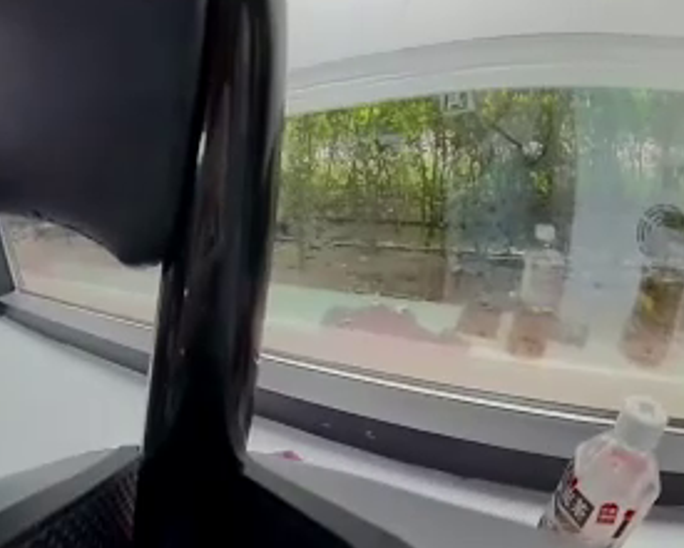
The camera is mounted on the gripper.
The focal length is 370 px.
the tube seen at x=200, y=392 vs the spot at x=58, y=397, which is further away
Looks like the spot at x=58, y=397.

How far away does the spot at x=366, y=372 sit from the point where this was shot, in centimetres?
50.1 cm or so.

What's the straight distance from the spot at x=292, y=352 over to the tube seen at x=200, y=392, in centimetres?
About 47.5 cm.

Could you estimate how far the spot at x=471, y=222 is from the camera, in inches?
The spot at x=471, y=222 sits about 17.5 in away.

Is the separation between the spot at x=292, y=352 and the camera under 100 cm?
Yes

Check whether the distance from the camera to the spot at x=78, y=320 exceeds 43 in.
No

